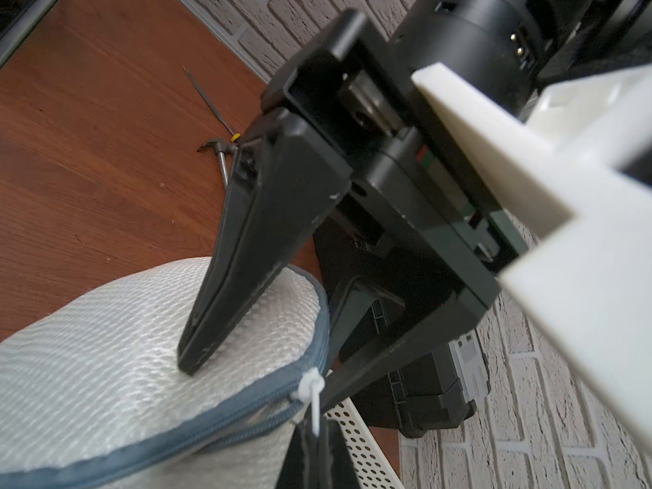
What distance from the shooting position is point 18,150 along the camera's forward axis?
298mm

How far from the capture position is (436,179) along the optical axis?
0.098 m

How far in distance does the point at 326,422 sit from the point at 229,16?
71.0 cm

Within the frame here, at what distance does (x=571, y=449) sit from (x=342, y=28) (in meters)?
0.648

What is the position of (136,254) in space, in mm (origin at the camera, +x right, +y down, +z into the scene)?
(-205, 11, 347)

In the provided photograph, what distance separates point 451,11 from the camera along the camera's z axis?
106 mm

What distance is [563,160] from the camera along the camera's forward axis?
0.054 meters

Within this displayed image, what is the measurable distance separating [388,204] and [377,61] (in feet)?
0.110

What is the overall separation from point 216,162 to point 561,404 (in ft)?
2.105

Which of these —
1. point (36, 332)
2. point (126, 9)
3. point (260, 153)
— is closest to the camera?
point (260, 153)

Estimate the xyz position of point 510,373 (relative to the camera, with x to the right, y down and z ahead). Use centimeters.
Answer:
(33.1, 21.8, 58.5)

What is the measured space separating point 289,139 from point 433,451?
0.694 metres

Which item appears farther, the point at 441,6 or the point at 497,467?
the point at 497,467

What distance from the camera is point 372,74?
0.086 meters

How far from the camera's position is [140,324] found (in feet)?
0.349

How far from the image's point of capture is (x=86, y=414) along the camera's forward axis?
8.7cm

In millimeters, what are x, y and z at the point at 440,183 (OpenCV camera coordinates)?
(34, -17, 99)

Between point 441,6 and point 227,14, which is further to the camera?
point 227,14

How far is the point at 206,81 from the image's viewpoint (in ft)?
1.651

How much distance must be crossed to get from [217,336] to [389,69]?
3.29 inches

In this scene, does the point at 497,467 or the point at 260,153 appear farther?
the point at 497,467

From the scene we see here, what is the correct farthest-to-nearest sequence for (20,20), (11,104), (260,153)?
(20,20)
(11,104)
(260,153)

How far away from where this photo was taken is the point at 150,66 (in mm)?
436
